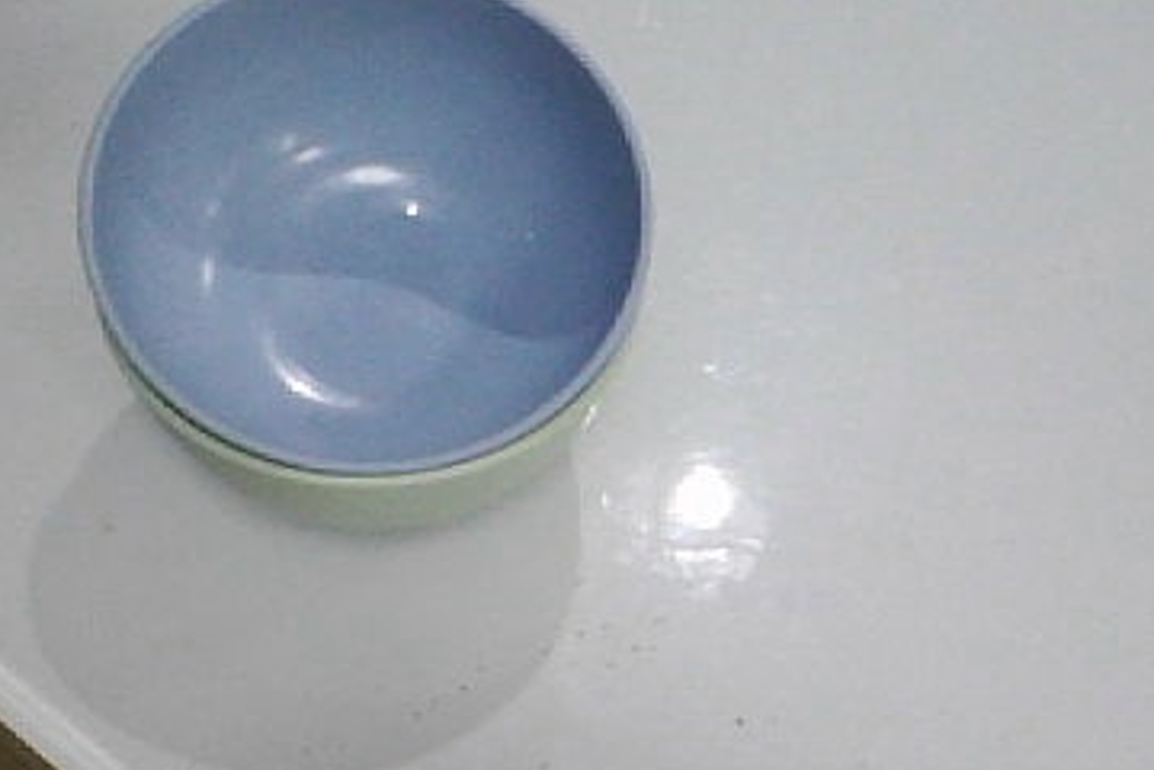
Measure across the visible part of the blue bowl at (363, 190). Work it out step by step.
True span ~ 13.4 cm
Opposite edges: (81, 219), (645, 219)
Span in the image = 645 - 81 = 564 px
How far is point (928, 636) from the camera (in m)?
0.404
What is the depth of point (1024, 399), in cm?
44.6
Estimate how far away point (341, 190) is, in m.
0.432
